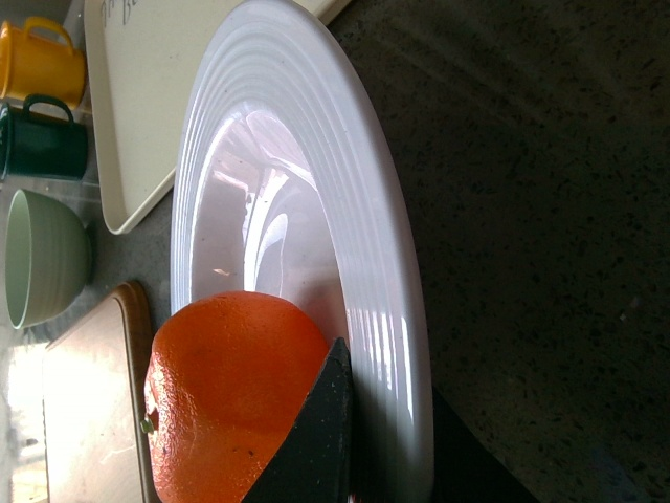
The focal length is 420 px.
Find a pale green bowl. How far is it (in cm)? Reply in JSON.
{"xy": [47, 246], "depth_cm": 37.6}
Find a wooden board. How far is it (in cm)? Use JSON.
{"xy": [115, 356], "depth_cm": 32.5}
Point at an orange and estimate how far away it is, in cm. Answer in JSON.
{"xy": [236, 362], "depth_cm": 11.7}
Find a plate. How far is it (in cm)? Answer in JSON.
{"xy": [289, 210], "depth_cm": 16.0}
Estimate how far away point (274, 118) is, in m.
0.13
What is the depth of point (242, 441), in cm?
10.8
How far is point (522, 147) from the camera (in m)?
0.12
